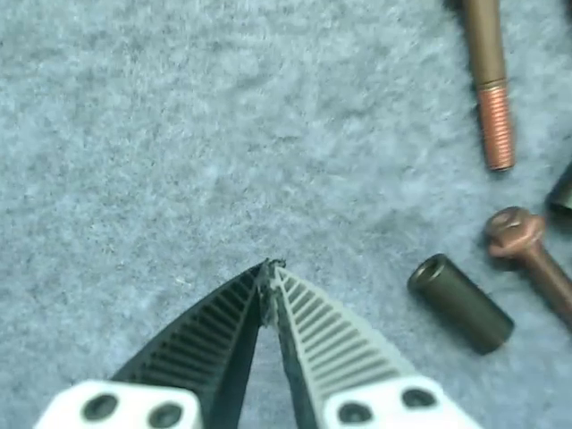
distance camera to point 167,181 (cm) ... 15.7
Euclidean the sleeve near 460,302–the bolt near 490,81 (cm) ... 7.4
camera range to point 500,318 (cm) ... 13.5
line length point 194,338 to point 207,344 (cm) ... 0.4
